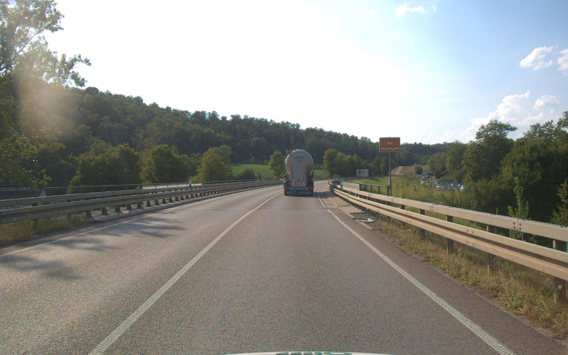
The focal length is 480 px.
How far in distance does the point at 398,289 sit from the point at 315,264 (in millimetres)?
2136

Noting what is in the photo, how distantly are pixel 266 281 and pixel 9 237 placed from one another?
24.2 ft

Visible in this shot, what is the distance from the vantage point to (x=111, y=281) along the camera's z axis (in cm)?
679

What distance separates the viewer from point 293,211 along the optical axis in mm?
20914

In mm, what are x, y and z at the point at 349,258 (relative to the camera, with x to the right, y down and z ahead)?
(1176, 1534, 9190)

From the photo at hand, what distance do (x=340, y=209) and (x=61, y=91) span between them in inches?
961

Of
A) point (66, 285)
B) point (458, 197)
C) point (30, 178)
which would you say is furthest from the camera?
point (458, 197)

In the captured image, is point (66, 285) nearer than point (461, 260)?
Yes

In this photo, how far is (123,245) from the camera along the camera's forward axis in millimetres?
10203

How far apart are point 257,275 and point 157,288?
63.8 inches

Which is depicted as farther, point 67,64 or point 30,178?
point 30,178

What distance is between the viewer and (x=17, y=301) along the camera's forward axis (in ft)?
18.9

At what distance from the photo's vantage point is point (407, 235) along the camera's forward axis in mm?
11308

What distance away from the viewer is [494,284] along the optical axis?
261 inches

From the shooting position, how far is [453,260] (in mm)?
8822

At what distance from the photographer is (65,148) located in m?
38.0

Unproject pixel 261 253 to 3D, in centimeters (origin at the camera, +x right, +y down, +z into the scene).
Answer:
(-54, 150, 956)

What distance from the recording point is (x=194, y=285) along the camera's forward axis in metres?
6.65

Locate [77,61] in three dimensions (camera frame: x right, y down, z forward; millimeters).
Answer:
(-14706, -7530, 33324)

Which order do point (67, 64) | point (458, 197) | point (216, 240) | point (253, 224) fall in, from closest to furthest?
point (216, 240) → point (253, 224) → point (67, 64) → point (458, 197)

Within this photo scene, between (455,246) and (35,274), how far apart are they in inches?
309

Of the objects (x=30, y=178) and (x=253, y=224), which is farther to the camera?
(x=30, y=178)

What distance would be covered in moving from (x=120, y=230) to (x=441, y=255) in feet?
27.6
